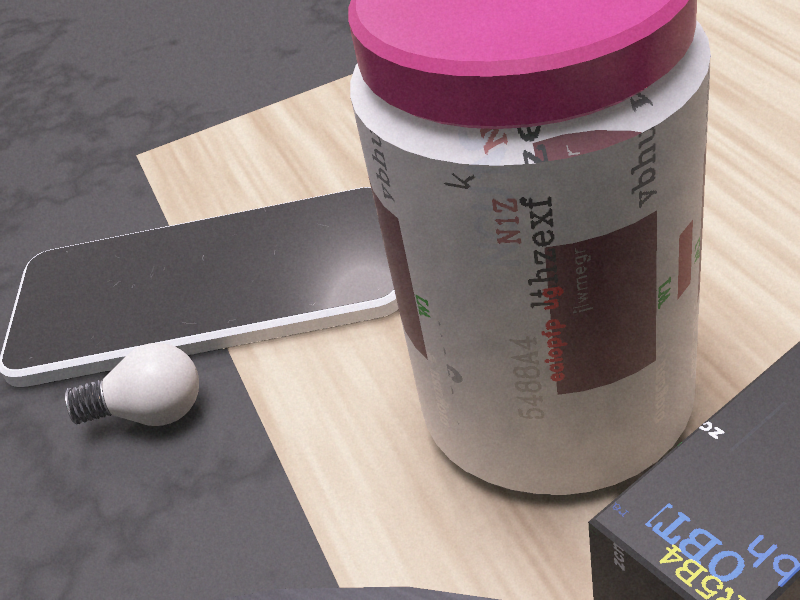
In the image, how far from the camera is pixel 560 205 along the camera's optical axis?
7.97 inches

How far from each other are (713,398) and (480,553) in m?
0.083

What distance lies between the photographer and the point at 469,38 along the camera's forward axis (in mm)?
195

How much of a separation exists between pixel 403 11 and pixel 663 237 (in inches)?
2.91

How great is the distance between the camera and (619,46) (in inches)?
7.35

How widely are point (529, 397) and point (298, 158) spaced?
8.19 inches

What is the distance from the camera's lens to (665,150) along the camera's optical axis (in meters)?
0.204

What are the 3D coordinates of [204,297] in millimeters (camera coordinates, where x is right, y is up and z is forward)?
(-68, 1, 349)

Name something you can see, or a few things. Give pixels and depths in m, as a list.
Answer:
- phone (199, 286): 0.353 m

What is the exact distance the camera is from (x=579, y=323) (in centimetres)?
22.5

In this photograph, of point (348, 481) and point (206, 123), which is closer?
point (348, 481)

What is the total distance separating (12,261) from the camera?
0.398 m

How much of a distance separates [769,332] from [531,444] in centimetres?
9.8

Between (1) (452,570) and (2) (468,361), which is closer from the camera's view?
(2) (468,361)

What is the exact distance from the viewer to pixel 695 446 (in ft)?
0.554

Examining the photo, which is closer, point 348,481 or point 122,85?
point 348,481

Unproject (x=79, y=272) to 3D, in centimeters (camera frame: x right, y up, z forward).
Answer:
(-11.8, 1.0, 37.1)

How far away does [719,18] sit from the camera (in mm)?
445
